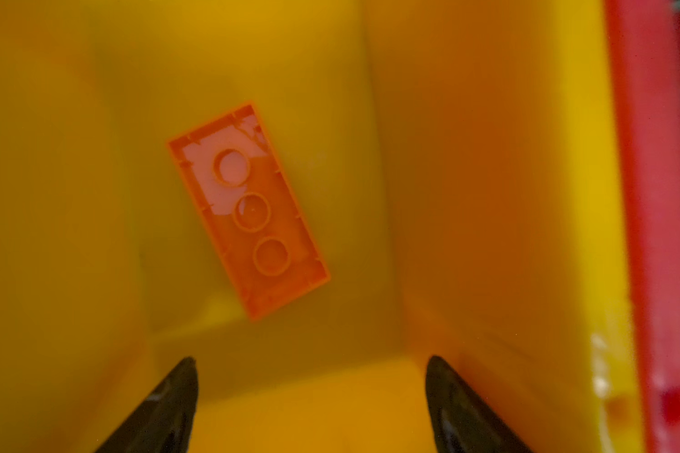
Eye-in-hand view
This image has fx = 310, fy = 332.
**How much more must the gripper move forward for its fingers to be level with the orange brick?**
4.1 centimeters

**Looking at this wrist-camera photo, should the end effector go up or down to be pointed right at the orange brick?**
up

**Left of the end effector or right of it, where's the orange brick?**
left

